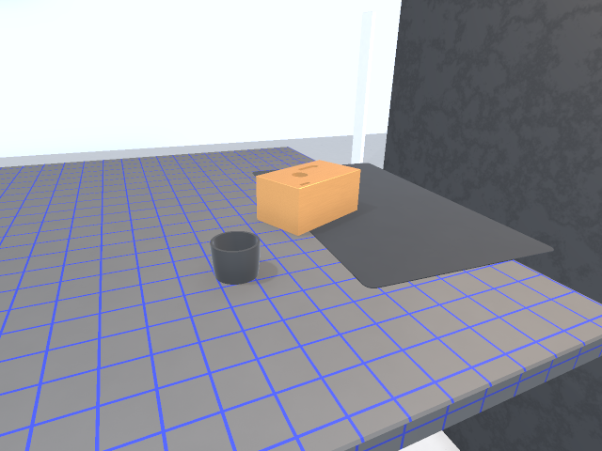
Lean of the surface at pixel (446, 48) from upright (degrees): 0
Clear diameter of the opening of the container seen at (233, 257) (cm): 4.8
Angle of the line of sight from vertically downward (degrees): 67
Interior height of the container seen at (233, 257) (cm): 3.7
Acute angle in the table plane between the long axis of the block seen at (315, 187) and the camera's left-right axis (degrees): 48
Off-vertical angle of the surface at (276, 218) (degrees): 0
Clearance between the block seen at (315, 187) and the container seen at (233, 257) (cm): 9.4
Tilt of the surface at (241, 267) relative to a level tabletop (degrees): 87
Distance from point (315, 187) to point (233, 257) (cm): 17.7
